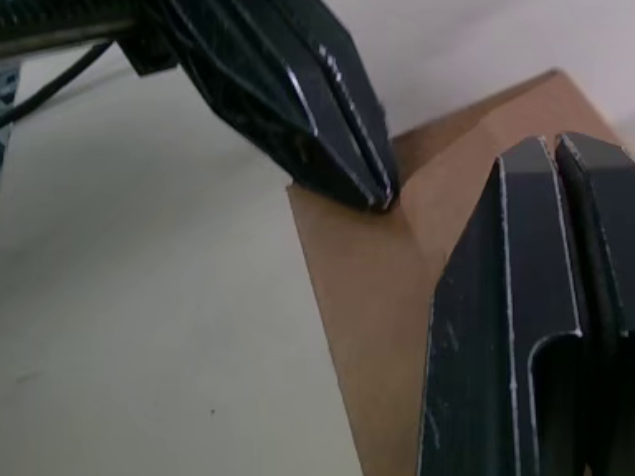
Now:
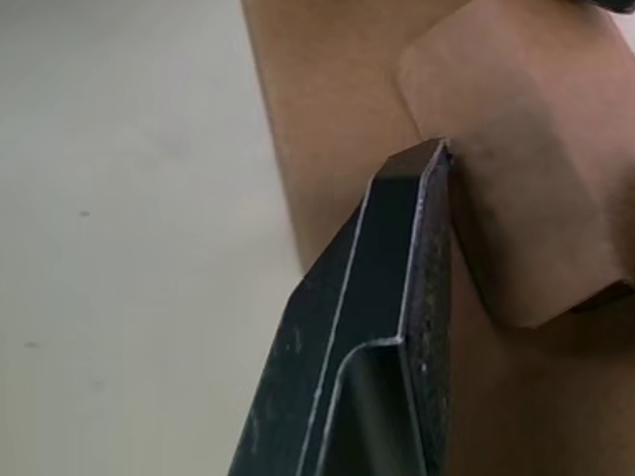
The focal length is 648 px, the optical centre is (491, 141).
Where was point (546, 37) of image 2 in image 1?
hidden
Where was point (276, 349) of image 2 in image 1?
on the gripper
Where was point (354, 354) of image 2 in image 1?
on the gripper
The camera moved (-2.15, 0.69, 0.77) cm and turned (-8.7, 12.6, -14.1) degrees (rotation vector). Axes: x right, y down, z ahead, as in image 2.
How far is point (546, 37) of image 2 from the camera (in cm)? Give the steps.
Match in image 1: hidden, so can't triangulate
Estimated depth ~ 11.4 cm
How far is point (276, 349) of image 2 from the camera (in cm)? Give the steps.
Match in image 1: it moves with the camera, so can't triangulate
Estimated depth ~ 6.1 cm
